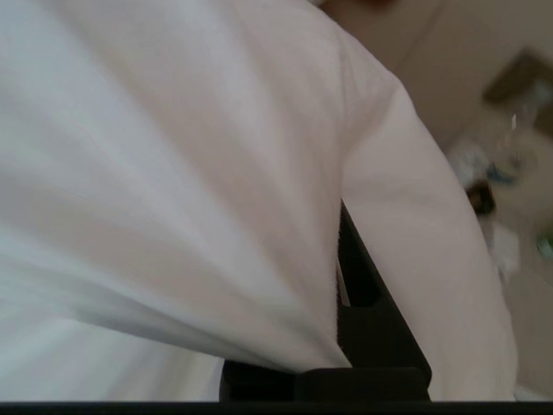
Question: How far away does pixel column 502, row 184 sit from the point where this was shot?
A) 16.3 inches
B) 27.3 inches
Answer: B) 27.3 inches

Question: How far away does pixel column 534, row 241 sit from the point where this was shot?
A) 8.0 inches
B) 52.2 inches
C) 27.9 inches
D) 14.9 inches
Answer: C) 27.9 inches

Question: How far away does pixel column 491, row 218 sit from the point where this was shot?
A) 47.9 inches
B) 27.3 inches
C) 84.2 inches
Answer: B) 27.3 inches

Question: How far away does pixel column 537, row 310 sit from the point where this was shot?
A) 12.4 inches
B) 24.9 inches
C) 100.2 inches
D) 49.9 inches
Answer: B) 24.9 inches

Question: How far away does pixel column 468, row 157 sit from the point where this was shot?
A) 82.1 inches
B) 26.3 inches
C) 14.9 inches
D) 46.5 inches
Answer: B) 26.3 inches

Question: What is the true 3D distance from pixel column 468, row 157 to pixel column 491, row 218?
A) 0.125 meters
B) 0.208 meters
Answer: A) 0.125 meters

